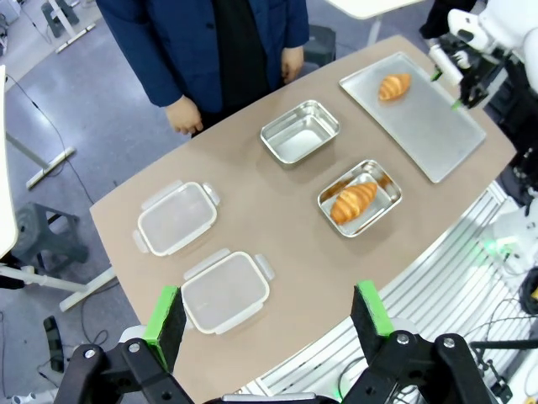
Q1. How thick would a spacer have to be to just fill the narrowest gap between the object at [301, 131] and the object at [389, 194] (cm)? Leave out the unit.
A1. 8.8

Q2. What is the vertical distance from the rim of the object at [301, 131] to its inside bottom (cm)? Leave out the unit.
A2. 5.2

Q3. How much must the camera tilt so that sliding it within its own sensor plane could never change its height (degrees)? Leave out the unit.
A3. 20

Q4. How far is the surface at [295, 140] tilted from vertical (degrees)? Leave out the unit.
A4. 88

